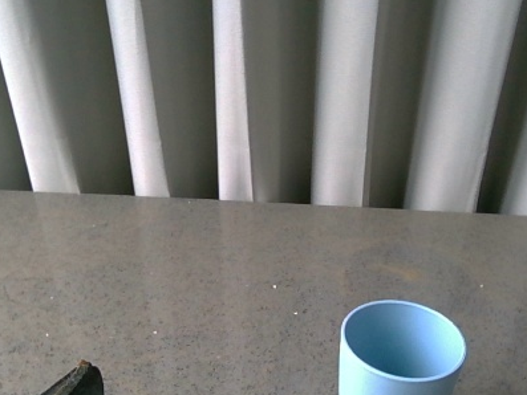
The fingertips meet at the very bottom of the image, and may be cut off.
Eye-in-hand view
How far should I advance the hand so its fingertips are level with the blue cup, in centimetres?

22.1

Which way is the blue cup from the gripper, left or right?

right

